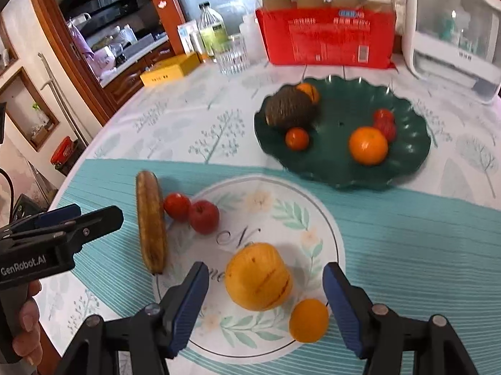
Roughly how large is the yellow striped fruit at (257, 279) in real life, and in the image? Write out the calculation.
Actual size ~ 5.2 cm
Edges: (239, 250), (275, 308)
Size in the image = sqrt((275 - 239)**2 + (308 - 250)**2) = 68 px
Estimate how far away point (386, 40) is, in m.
0.30
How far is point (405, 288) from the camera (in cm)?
16.2
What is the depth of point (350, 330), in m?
0.07
